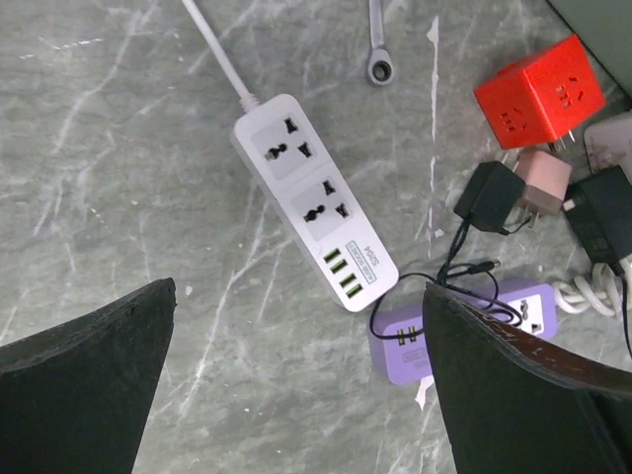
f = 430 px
If the white power strip at (279, 145) is tapped gently on its right side as the camera sees it, so it shifts a bit, are the purple power strip at (398, 355) and the white power strip at (279, 145) further apart or closer together afterwards?
(A) further apart (B) closer together
A

If the white power strip at (279, 145) were shoved sideways into the purple power strip at (398, 355), which side of the white power strip at (279, 145) would take the hit, right or left, as the camera sees it?
(A) right (B) left
A

